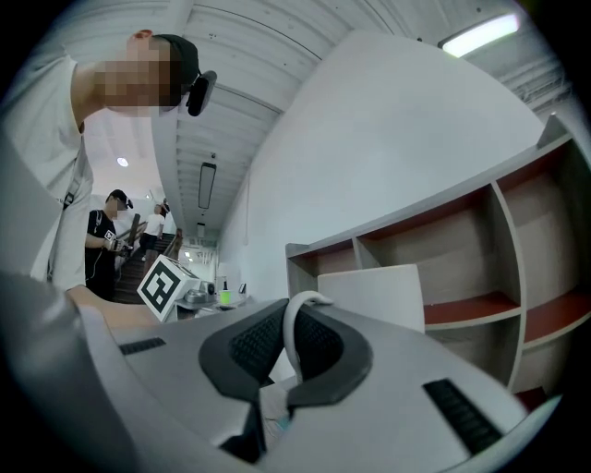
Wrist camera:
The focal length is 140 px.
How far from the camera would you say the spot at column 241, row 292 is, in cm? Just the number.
143.0

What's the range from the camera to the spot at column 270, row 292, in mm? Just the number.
946

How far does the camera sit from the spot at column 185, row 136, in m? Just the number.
1.341

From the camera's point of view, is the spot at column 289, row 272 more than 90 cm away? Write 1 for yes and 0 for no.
0

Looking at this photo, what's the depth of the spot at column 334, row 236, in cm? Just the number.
53.7

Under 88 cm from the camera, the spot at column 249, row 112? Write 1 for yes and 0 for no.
0

